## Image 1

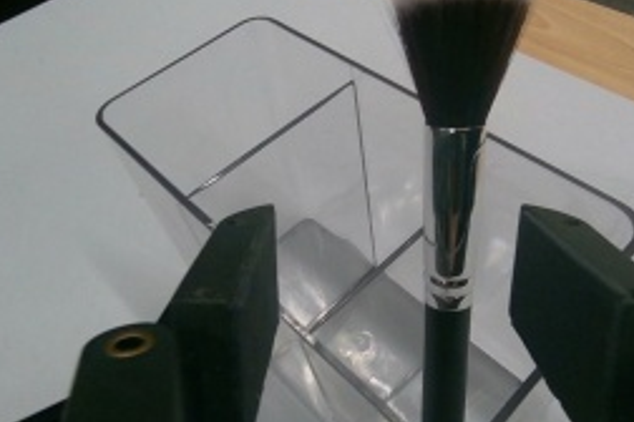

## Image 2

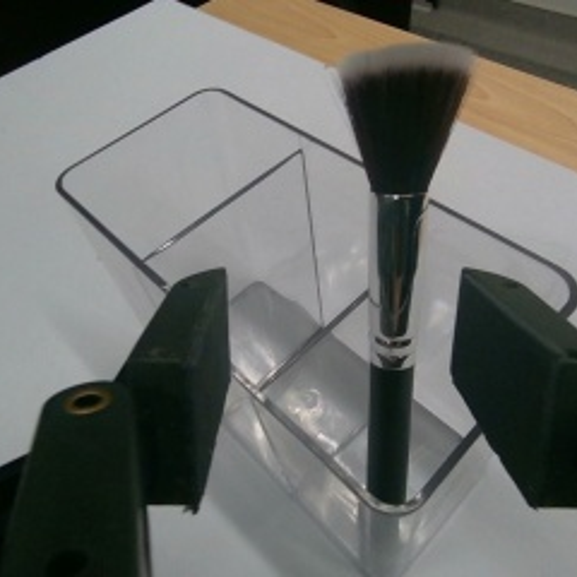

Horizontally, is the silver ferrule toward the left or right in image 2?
Right
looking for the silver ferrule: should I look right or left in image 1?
Right
